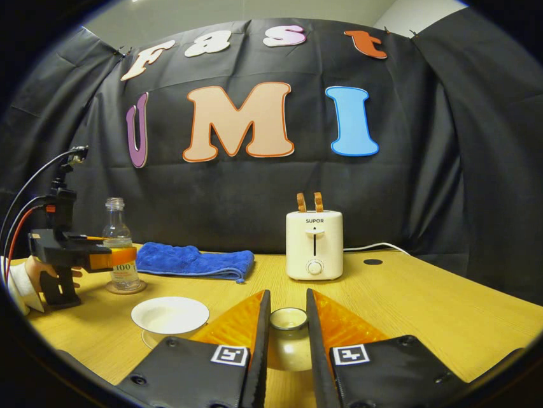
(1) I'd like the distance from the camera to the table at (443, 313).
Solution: It's 183 millimeters away.
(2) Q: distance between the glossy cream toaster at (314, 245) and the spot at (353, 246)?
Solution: Estimated: 309 millimeters.
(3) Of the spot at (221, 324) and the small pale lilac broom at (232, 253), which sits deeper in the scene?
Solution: I can't see the small pale lilac broom here.
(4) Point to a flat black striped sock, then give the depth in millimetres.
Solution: I'd need a view that shows the flat black striped sock, and this one doesn't.
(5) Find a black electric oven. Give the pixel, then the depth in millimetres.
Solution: No black electric oven in view, so I can't say.
